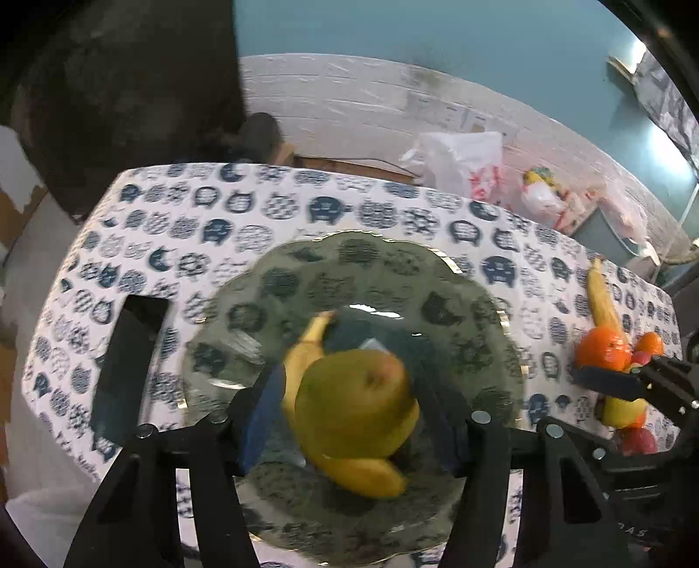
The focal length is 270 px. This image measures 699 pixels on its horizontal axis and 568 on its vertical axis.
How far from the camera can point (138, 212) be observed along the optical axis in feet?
0.901

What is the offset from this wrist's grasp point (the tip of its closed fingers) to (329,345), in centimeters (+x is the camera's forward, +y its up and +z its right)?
(9.1, -0.8, -1.5)

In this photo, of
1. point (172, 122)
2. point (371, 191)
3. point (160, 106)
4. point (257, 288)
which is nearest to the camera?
point (257, 288)

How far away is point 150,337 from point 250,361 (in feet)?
0.360

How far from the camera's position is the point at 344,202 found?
0.904 feet

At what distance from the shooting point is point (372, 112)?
64.3 cm

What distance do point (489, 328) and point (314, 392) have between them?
0.175 m

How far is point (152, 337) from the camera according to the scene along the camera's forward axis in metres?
0.208

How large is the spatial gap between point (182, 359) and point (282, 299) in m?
0.114

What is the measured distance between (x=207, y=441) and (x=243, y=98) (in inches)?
35.93

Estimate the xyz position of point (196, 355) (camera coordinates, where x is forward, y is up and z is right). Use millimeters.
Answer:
(213, -55, -138)

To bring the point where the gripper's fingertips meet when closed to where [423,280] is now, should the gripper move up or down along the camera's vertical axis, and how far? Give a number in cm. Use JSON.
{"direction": "up", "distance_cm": 4.8}

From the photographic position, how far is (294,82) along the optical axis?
0.588 m

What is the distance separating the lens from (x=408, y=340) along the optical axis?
0.734 feet

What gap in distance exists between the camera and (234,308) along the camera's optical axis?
23.8 centimetres

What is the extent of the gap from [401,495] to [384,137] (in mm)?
840

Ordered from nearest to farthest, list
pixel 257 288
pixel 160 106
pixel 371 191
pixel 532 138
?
pixel 257 288
pixel 371 191
pixel 160 106
pixel 532 138

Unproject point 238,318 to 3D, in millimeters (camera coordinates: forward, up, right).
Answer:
(235, -22, -101)

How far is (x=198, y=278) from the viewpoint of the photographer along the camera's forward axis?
251mm

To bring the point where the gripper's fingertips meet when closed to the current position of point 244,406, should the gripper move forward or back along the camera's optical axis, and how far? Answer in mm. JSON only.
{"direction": "back", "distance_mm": 52}

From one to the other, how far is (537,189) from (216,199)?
2.326 feet

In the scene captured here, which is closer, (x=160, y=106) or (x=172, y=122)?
(x=160, y=106)

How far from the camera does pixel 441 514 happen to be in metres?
0.147

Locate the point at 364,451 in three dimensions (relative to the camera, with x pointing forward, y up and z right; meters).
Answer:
(0.112, -0.074, 0.008)

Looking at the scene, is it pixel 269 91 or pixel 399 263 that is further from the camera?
pixel 269 91

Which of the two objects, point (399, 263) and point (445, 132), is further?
point (445, 132)

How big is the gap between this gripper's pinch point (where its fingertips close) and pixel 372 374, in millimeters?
28
